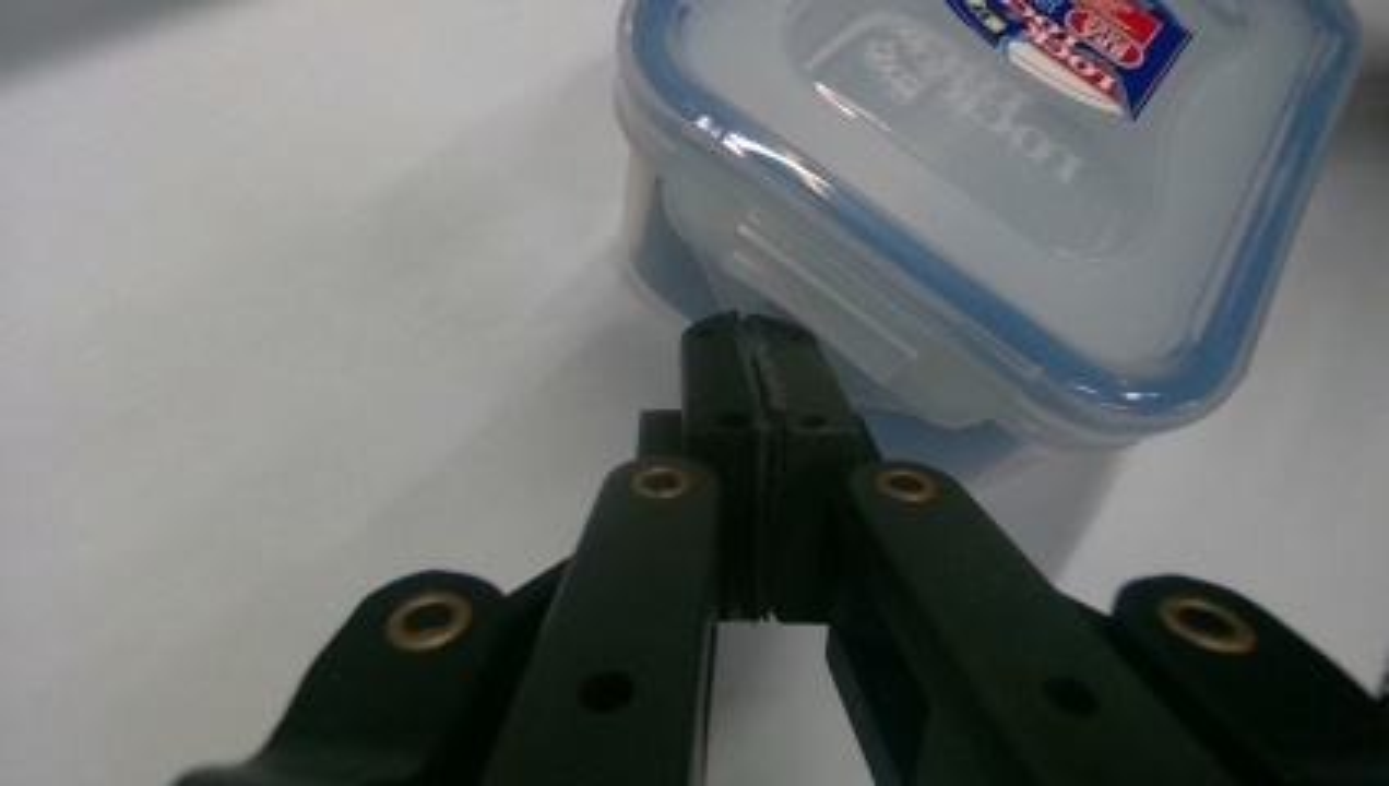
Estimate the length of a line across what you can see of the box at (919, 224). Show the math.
Actual span ~ 10.5 cm
Edge pixels: (630, 224), (1295, 224)
Span in pixels = 1295 - 630 = 665 px
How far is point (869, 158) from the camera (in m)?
0.10
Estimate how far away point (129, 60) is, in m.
0.14
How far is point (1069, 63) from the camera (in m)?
0.11
